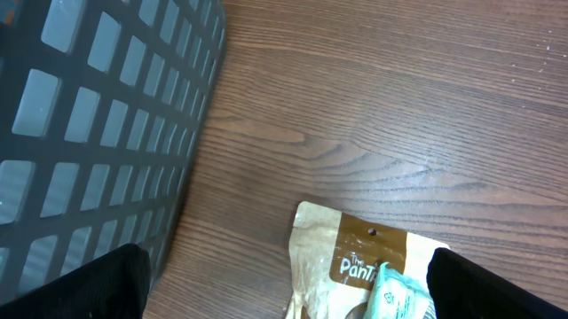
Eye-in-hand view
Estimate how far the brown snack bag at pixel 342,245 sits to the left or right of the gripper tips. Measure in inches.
right 2.1 in
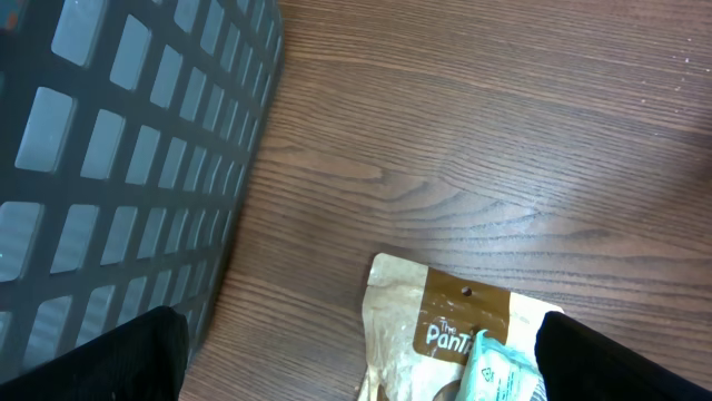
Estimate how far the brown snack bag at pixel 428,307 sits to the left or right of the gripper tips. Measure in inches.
right 2.1 in
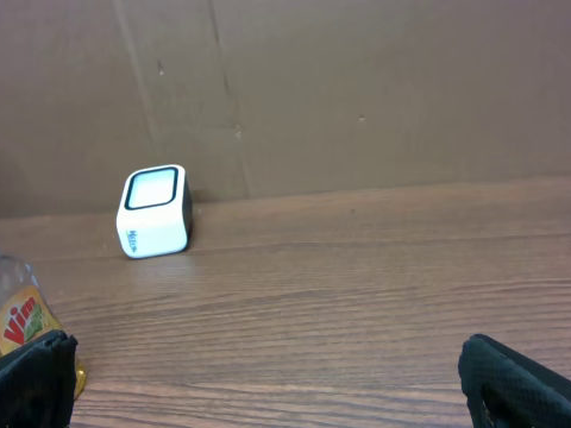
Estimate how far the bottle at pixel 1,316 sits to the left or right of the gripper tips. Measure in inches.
left 7.7 in
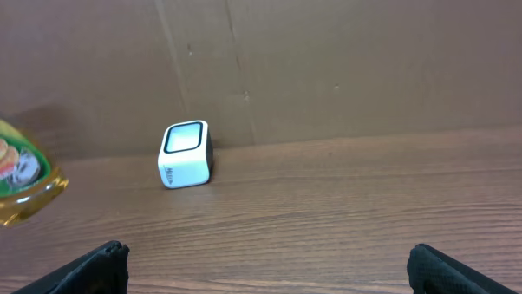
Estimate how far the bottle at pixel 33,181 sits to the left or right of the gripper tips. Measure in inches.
left 8.1 in
